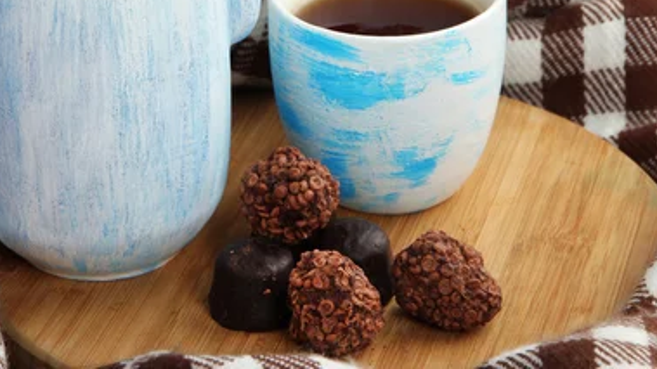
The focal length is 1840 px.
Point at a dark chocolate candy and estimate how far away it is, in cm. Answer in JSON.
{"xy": [252, 286], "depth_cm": 62.9}
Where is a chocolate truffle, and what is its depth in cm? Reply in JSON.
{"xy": [446, 283], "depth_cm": 62.4}
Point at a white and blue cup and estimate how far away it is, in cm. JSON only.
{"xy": [389, 80], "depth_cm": 66.0}
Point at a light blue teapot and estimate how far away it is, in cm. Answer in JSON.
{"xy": [91, 19], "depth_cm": 59.9}
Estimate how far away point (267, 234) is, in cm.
64.4
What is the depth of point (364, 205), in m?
0.700
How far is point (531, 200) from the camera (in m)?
0.716
